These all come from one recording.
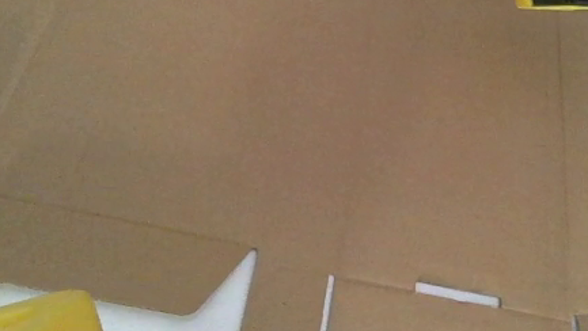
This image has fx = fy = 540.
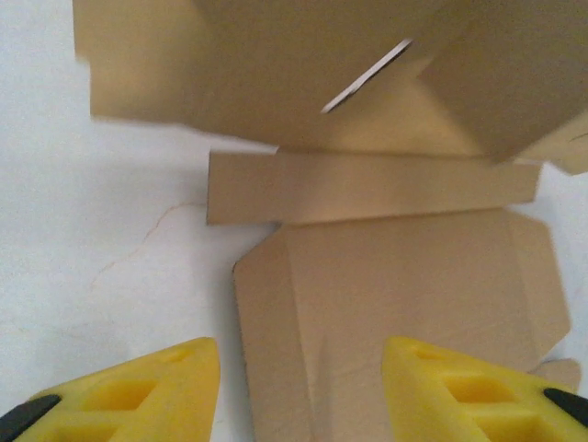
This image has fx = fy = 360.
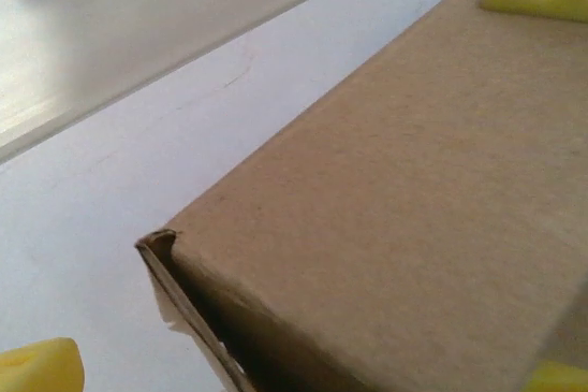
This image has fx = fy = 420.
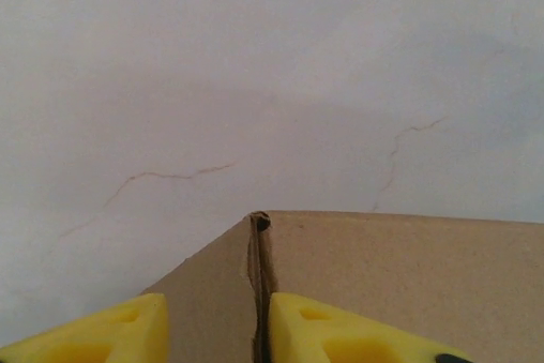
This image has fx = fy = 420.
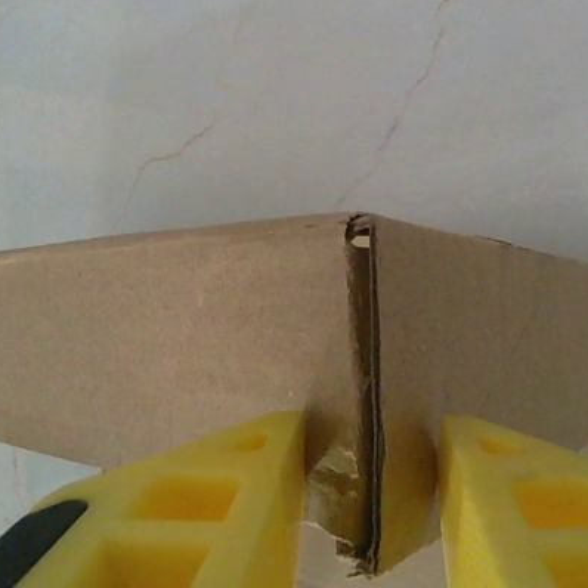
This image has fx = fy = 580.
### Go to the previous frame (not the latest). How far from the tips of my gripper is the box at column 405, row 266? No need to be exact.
The box at column 405, row 266 is 6 cm away.

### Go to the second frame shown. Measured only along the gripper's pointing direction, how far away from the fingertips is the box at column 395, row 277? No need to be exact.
18 cm from the fingertips.

